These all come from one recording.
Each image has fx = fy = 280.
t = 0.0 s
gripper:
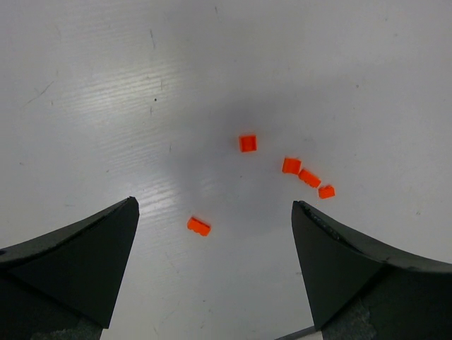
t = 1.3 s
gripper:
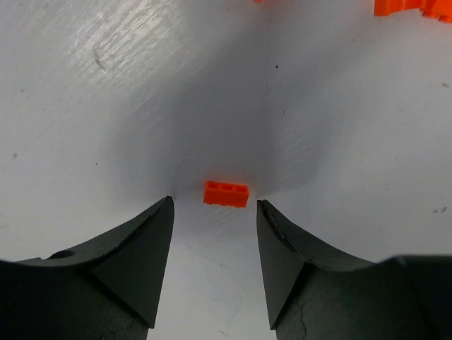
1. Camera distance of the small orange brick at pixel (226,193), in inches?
5.9
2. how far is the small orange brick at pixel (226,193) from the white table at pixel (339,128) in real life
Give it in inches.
2.7
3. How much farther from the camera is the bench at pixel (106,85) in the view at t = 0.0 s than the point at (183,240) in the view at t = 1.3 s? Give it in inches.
3.3
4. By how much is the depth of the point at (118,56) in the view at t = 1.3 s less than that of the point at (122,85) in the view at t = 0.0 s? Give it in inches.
5.5
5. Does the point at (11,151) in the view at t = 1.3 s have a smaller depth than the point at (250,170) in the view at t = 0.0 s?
yep
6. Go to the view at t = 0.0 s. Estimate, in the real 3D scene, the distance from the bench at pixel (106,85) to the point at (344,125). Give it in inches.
9.7
